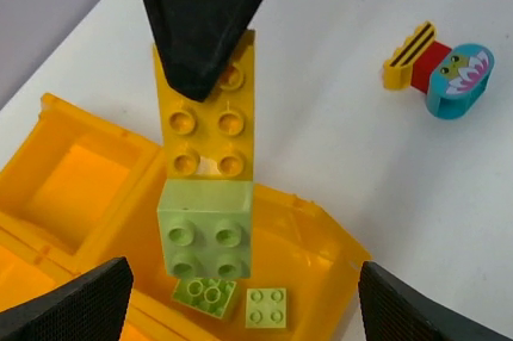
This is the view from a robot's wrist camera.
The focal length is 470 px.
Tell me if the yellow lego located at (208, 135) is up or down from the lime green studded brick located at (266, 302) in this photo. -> Up.
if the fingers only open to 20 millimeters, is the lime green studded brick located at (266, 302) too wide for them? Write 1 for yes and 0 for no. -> 1
